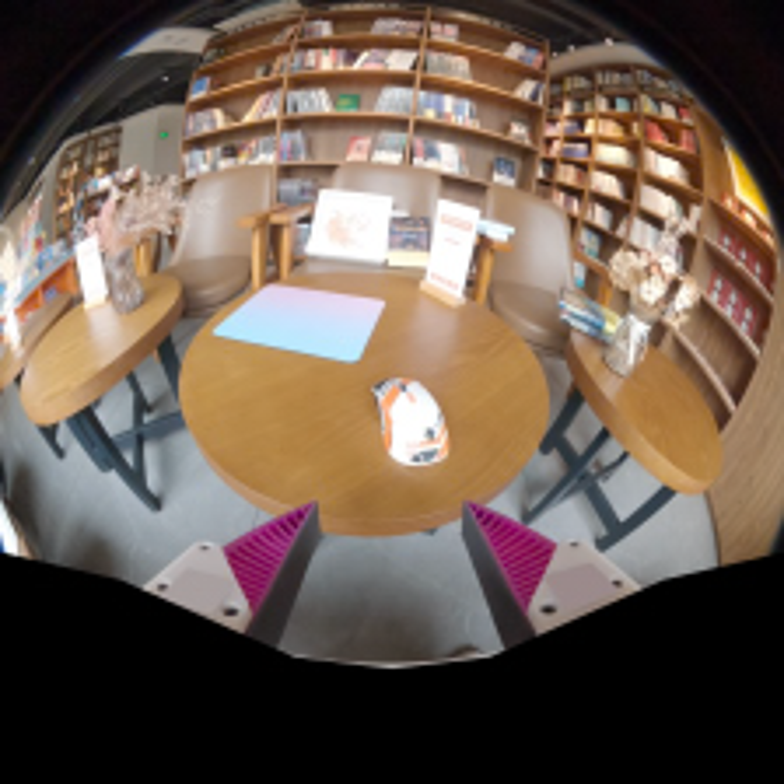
The white sign seen at <449, 250> is fixed in place. Closer to the camera or farther from it: which way does the small pale mouse seen at <414, 432> have to go to reach it?
A) farther B) closer
A
With the gripper camera view in mind, would the small pale mouse seen at <414, 432> be narrower than 4 cm?
A) No B) Yes
A
With the small pale mouse seen at <414, 432> as the reference, is the white sign seen at <449, 250> down or up on screen?
A) down B) up
B
